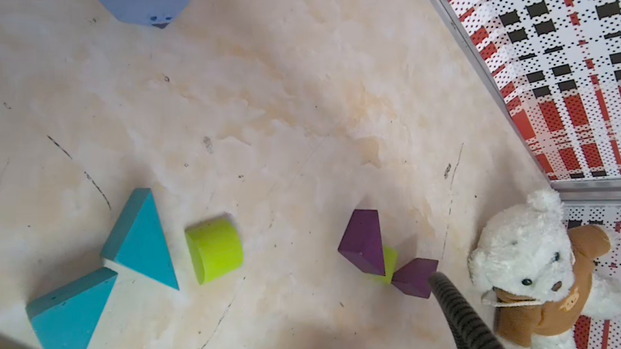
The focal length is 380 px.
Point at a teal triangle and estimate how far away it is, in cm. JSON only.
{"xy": [64, 313], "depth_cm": 18.3}
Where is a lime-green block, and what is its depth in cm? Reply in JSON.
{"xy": [213, 240], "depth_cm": 24.9}
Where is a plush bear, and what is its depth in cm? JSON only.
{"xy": [531, 259], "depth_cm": 46.4}
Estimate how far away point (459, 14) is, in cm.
51.1
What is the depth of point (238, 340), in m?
0.280
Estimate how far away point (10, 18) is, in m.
0.190
